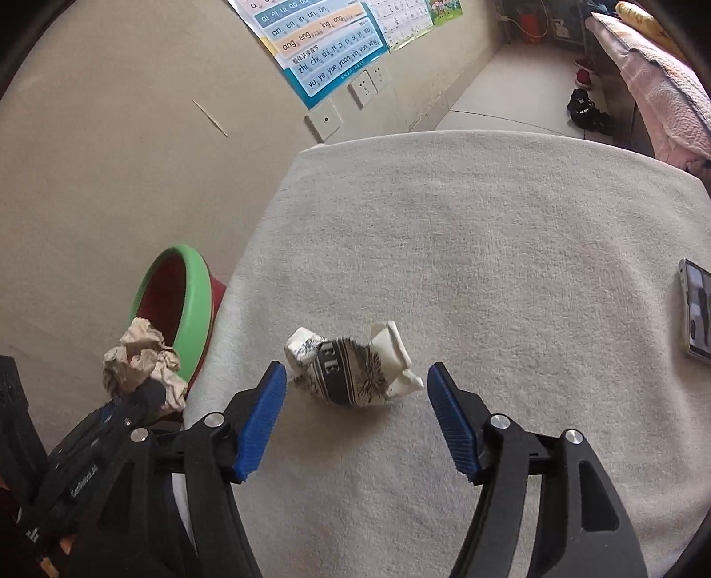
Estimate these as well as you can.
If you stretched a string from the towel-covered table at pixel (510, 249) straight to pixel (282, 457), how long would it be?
21.5 cm
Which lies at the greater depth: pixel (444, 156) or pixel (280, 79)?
pixel (280, 79)
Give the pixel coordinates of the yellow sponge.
not in frame
